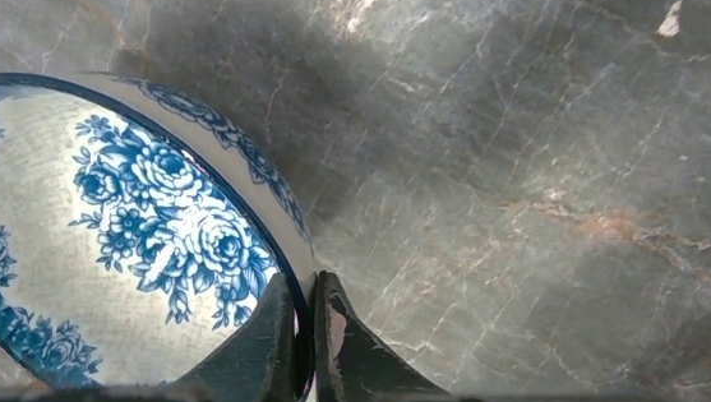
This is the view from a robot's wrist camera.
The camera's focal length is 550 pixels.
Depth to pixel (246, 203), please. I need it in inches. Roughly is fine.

~5 in

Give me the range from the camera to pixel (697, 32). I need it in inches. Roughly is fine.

~6 in

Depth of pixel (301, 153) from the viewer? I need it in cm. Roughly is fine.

~18 cm

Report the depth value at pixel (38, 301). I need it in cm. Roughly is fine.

~17 cm

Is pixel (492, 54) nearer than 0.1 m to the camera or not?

no

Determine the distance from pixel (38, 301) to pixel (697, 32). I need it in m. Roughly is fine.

~0.20 m

